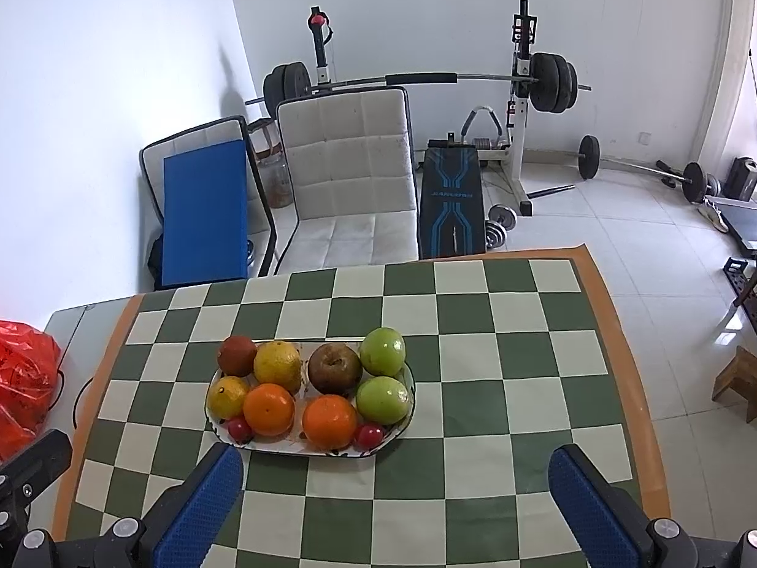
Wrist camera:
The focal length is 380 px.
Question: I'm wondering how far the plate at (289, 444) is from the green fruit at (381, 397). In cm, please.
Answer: That's roughly 12.8 cm.

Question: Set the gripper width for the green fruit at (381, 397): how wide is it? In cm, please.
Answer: It measures about 6.1 cm.

